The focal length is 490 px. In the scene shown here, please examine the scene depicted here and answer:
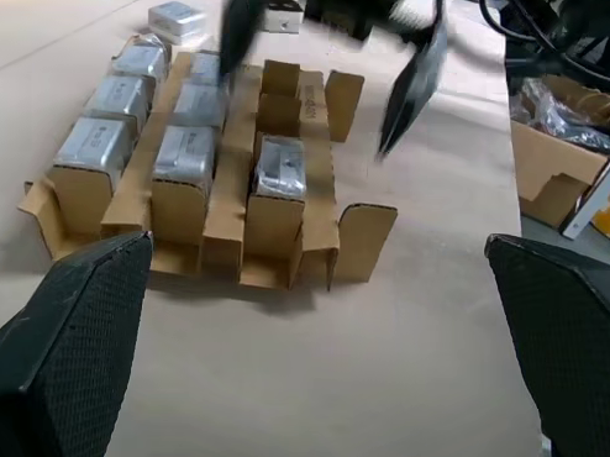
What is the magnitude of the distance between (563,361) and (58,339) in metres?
0.07

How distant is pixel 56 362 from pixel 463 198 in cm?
30.4

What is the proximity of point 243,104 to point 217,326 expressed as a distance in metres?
0.14

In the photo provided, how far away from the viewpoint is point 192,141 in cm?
23.2

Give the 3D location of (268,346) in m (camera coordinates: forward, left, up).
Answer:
(0.213, 0.016, -0.051)

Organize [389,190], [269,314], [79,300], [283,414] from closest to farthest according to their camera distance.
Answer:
[79,300]
[283,414]
[269,314]
[389,190]

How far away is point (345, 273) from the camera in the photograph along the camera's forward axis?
25.1 centimetres

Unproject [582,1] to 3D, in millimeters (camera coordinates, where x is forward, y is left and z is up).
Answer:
(323, -180, 148)

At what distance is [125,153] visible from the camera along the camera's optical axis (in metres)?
0.23

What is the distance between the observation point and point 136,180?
0.728 ft

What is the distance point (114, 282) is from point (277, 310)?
6.03 inches

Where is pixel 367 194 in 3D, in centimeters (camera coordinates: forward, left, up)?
(31.2, -3.9, 2.2)

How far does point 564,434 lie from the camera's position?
7.9 centimetres

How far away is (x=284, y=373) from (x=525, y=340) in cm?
12.9

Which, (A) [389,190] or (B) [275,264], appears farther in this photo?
(A) [389,190]

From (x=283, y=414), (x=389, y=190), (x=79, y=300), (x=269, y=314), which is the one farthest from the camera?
(x=389, y=190)

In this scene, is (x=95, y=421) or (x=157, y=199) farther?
(x=157, y=199)

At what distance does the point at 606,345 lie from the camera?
69mm

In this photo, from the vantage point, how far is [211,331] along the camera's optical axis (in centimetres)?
21.3

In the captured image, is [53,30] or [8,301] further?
[53,30]

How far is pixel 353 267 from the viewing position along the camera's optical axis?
247mm

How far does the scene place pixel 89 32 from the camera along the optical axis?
1.360ft

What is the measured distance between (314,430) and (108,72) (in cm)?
22.1
